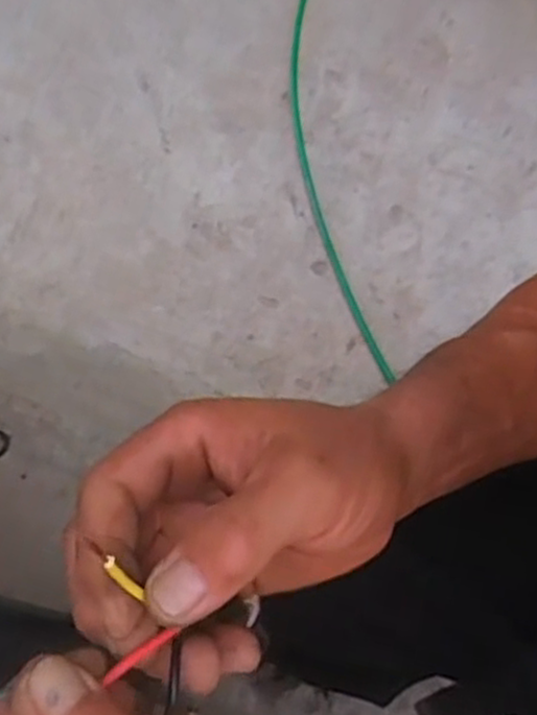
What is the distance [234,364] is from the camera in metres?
0.834

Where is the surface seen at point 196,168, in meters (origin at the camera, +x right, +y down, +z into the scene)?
(-0.085, -0.224, 0.883)

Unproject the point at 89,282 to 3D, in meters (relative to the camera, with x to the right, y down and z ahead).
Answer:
(-0.203, -0.086, 0.858)

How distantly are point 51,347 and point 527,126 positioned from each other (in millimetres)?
608

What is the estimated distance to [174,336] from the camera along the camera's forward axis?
0.845 meters

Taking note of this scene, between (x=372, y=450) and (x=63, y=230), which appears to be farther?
(x=63, y=230)

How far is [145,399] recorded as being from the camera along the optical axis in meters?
0.865

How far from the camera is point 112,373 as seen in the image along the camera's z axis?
33.80 inches

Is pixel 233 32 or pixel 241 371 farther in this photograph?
pixel 233 32

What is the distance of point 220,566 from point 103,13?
2.981ft

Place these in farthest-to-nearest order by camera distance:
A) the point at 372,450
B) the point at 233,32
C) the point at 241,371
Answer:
the point at 233,32, the point at 241,371, the point at 372,450

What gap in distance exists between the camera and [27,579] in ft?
2.738

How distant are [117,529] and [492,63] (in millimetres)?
839

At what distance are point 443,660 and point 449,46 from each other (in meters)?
0.722

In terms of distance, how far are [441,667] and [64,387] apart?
54.7 centimetres

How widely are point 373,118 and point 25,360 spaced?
497 mm

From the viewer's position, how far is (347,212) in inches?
34.27

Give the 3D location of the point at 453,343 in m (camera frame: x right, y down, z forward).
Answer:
(0.084, -0.007, 0.345)

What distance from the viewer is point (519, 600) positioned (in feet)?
1.596

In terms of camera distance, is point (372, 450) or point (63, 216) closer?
point (372, 450)

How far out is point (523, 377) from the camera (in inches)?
14.19

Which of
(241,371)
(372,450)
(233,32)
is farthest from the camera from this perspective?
(233,32)

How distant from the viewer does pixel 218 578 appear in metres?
0.230
